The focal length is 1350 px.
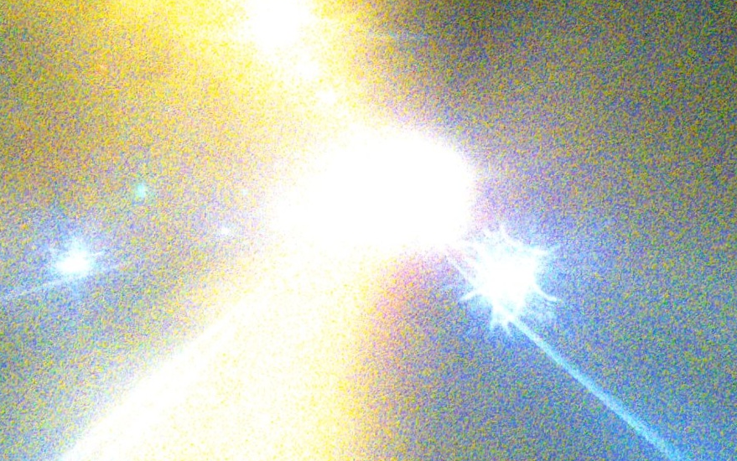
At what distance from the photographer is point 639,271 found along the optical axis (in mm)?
17633

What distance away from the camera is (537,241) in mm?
30215

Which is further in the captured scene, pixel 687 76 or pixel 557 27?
pixel 557 27

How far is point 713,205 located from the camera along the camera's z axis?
14374 mm

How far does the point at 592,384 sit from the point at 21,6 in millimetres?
16450

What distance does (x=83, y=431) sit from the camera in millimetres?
8148

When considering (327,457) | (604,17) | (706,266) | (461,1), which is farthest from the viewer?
(461,1)

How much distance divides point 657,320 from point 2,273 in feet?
39.8

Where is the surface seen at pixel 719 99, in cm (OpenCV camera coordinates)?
(366, -130, 1406)

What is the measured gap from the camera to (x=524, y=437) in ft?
28.9

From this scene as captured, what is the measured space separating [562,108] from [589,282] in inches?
198

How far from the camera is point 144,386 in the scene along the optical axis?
34.4 ft

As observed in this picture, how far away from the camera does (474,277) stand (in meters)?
25.6

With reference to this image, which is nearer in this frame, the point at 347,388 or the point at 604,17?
the point at 347,388

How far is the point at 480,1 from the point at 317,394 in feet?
54.9

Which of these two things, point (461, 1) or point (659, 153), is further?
point (461, 1)

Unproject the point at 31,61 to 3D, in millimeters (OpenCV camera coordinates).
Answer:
(-6541, -3135, 26284)

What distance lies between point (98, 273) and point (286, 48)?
10005mm

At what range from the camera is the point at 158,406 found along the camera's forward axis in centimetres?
963

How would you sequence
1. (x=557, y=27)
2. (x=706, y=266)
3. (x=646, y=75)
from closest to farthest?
(x=706, y=266)
(x=646, y=75)
(x=557, y=27)

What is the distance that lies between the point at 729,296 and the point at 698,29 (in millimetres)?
2977

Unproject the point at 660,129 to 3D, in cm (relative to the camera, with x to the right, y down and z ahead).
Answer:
(367, -121, 1698)

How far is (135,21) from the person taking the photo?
2694 cm
